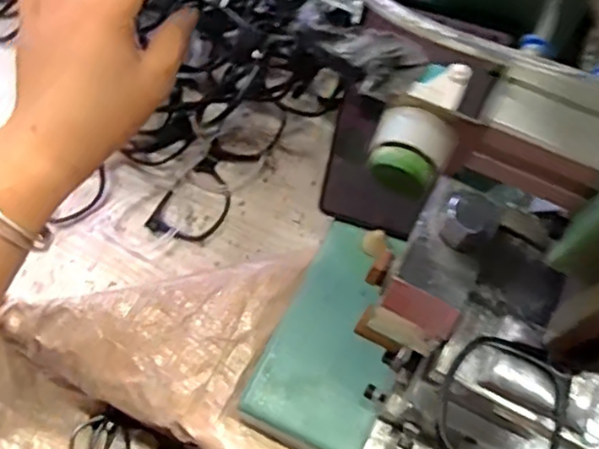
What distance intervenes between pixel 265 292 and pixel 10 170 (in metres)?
0.183

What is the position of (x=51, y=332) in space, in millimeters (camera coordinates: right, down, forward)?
(-162, 71, 417)

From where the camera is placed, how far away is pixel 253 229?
1.519ft

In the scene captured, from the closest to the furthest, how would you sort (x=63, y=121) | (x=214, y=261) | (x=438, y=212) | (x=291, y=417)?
(x=438, y=212)
(x=63, y=121)
(x=291, y=417)
(x=214, y=261)

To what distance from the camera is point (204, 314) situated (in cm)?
41.9

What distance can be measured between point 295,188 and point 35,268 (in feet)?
0.630

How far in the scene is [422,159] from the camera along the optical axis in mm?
189

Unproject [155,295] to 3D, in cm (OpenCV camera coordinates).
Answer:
(-9.5, 4.7, 42.1)

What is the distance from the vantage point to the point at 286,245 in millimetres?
458

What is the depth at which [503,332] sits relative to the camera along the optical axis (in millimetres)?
247

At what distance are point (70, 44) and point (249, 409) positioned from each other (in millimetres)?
219

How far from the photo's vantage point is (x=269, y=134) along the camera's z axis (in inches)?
19.05

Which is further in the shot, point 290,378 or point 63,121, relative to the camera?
point 290,378

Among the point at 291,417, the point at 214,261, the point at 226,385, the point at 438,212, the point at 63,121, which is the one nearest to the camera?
the point at 438,212

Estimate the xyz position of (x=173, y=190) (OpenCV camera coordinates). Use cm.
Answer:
(-9.2, -2.5, 46.9)

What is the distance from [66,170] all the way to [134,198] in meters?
0.155

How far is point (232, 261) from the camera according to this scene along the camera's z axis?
1.485 ft

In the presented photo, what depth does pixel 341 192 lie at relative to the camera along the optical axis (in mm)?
406

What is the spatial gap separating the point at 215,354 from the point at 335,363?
0.081 metres

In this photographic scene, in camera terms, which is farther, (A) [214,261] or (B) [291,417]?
(A) [214,261]

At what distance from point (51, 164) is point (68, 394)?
280 mm

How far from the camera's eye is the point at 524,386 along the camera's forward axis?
237 mm

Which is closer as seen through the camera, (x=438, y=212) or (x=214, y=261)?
(x=438, y=212)
